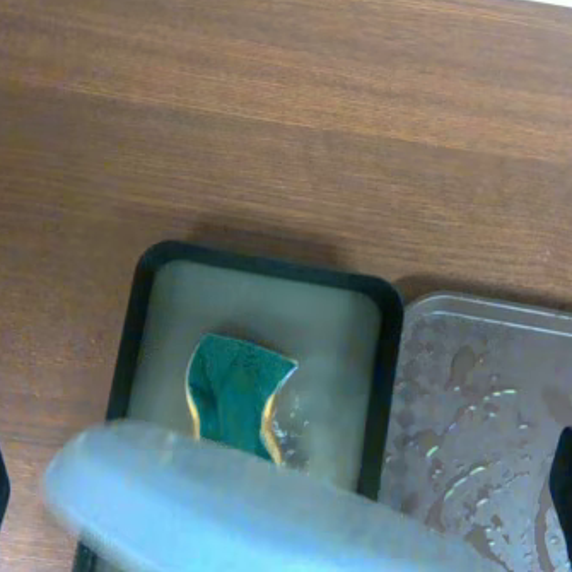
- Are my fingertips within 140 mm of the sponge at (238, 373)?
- no
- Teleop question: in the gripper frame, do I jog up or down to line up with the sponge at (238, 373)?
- down
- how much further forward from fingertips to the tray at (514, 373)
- 27.6 cm
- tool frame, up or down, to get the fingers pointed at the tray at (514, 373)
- down
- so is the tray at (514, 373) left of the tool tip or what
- no
